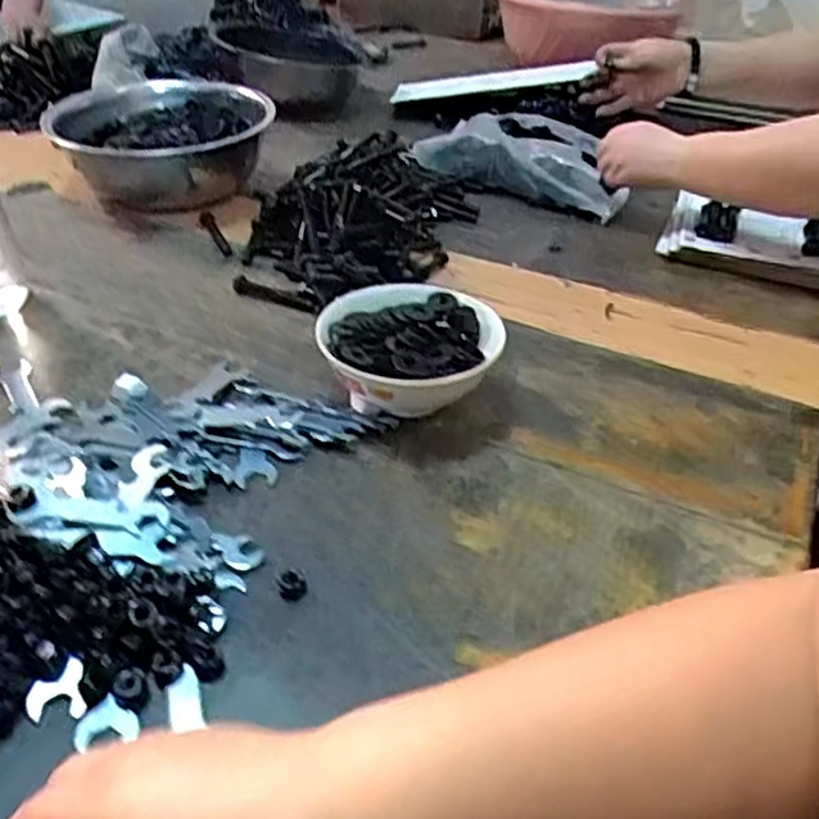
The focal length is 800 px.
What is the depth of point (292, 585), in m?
0.47
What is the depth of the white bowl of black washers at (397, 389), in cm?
61.6
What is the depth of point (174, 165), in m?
0.87
